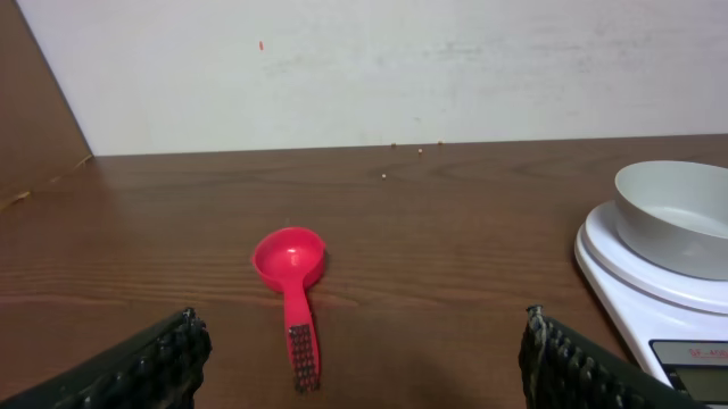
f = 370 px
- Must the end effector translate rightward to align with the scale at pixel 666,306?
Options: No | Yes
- Yes
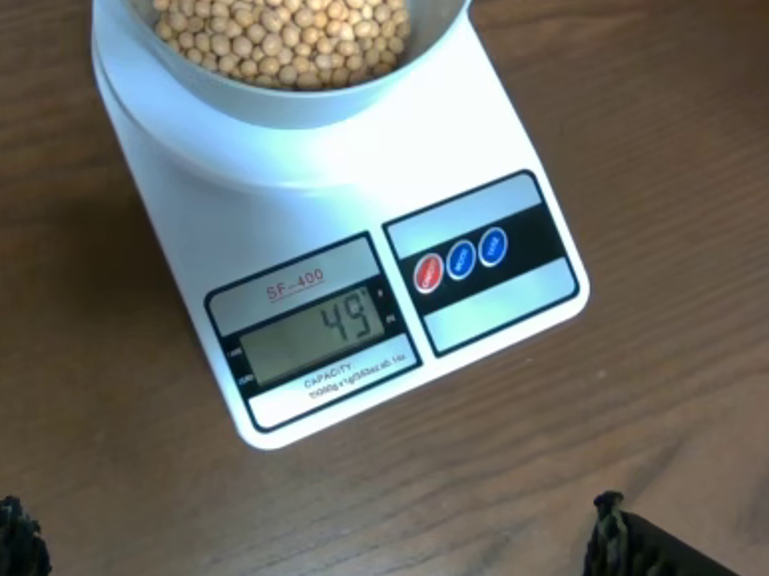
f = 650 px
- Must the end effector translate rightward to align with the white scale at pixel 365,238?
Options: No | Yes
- Yes
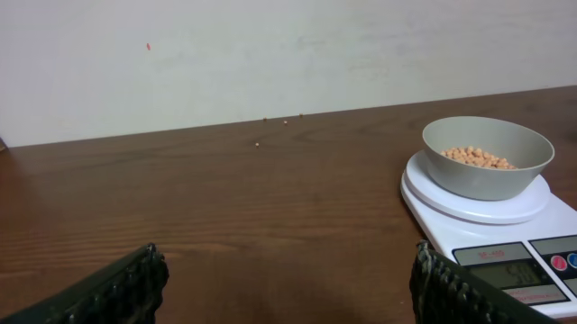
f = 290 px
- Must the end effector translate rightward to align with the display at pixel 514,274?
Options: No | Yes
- Yes
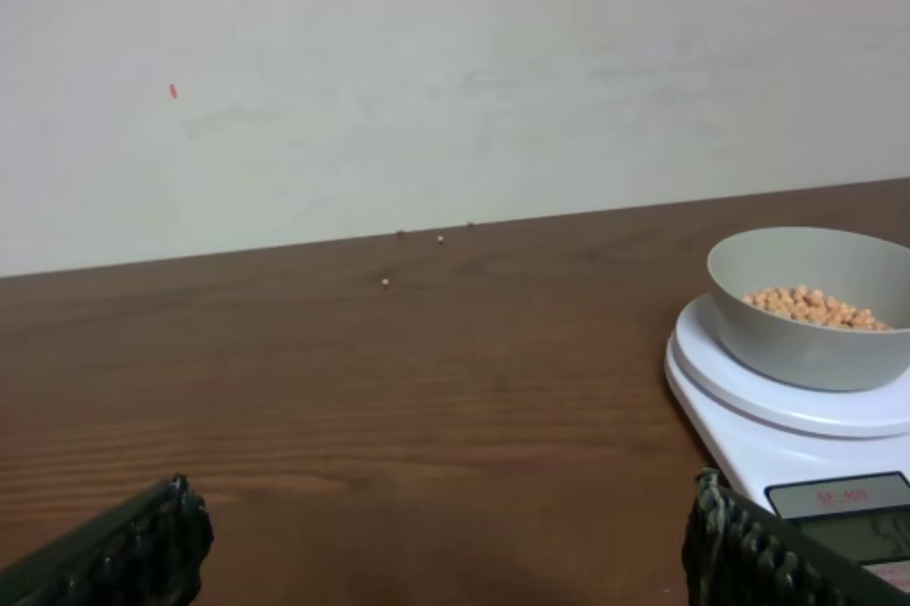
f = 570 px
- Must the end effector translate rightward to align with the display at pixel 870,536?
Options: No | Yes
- Yes
